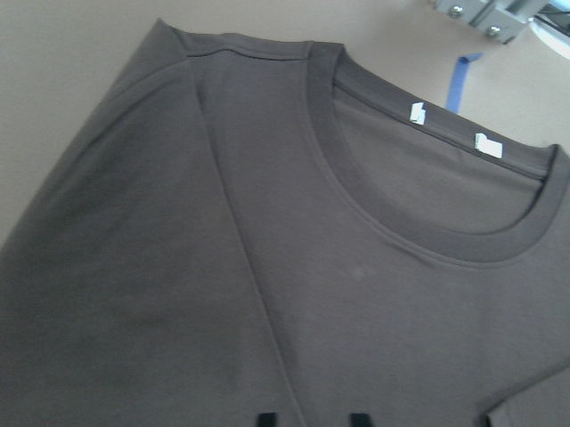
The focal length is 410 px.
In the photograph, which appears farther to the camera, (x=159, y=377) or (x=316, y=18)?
(x=316, y=18)

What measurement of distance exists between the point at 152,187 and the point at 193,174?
0.071 feet

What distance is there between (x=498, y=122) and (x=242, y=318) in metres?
0.223

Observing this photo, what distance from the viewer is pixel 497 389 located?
225 millimetres

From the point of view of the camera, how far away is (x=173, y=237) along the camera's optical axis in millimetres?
202

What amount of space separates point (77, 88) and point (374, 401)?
8.59 inches

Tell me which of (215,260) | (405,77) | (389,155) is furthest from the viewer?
(405,77)

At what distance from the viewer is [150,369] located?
0.180m

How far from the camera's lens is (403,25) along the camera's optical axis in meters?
0.292

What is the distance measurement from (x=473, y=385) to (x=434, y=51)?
0.720 feet

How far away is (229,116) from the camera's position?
0.232 m

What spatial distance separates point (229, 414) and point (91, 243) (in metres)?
0.100

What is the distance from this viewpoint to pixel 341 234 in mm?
228

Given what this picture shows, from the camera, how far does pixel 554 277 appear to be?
261 millimetres

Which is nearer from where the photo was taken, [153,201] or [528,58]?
[153,201]

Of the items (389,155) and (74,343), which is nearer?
(74,343)

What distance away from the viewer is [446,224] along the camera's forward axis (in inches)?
9.86

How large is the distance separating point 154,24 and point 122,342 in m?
0.174

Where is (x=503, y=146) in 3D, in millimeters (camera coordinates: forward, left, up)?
(283, -149, 48)

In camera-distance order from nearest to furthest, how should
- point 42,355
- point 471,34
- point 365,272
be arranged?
point 42,355, point 365,272, point 471,34

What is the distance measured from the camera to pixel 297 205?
0.227m

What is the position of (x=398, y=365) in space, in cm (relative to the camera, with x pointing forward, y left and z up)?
(21.4, -5.8, -7.7)

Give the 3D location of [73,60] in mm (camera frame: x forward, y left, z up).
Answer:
(217, 111, 82)
